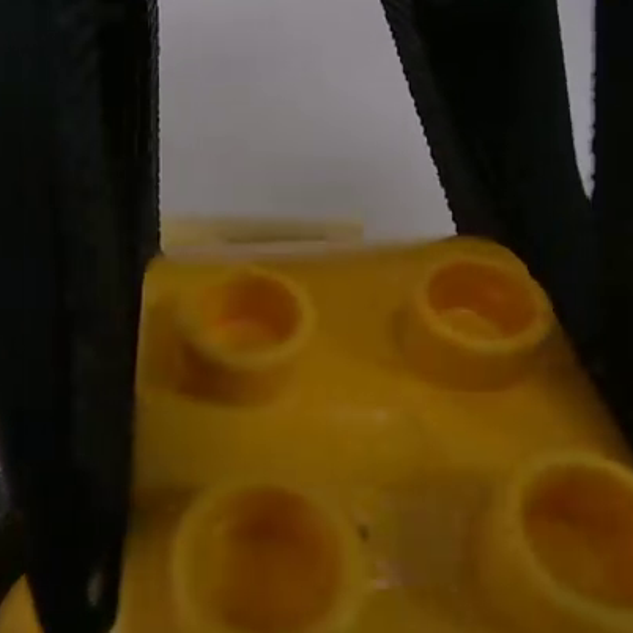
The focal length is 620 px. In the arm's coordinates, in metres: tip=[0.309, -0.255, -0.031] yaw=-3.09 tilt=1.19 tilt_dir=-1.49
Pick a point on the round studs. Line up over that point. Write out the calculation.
Round studs: at (479, 303)
Where the gripper would land: (241, 487)
Error right in the picture ≈ 0.023 m
Error up in the picture ≈ -0.006 m (measured in the arm's xy plane; from this camera angle, the point appears above the landing spot)
Picture right, in the arm's axes = (cos(yaw), sin(yaw)) = (cos(-3.09), sin(-3.09)) = (-0.999, -0.052)
Picture up, in the arm's axes = (-sin(yaw), cos(yaw)) = (0.052, -0.999)
Move = error right × picture right + error up × picture up = 0.023 × (-0.999, -0.052) + (-0.006) × (0.052, -0.999) = (-0.023, 0.005) m
Target = tip + move = (0.309, -0.255) + (-0.023, 0.005) = (0.286, -0.250) m
Length of the move = √((-0.023)² + 0.005²) = 0.024 m
Lined up before moving (within 0.02 m)? 0.024 ≥ 0.02, so no
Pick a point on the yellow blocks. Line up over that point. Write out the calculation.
Yellow blocks: at (383, 432)
Where the gripper would land: (241, 487)
Error right in the picture ≈ 0.013 m
Error up in the picture ≈ -0.017 m (measured in the arm's xy plane; from this camera angle, the point appears above the landing spot)
Picture right, in the arm's axes = (cos(yaw), sin(yaw)) = (cos(-3.09), sin(-3.09)) = (-0.999, -0.052)
Picture up, in the arm's axes = (-sin(yaw), cos(yaw)) = (0.052, -0.999)
Move = error right × picture right + error up × picture up = 0.013 × (-0.999, -0.052) + (-0.017) × (0.052, -0.999) = (-0.014, 0.016) m
Target = tip + move = (0.309, -0.255) + (-0.014, 0.016) = (0.295, -0.239) m
Length of the move = √((-0.014)² + 0.016²) = 0.021 m
Lined up before moving (within 0.02 m)? 0.021 ≥ 0.02, so no
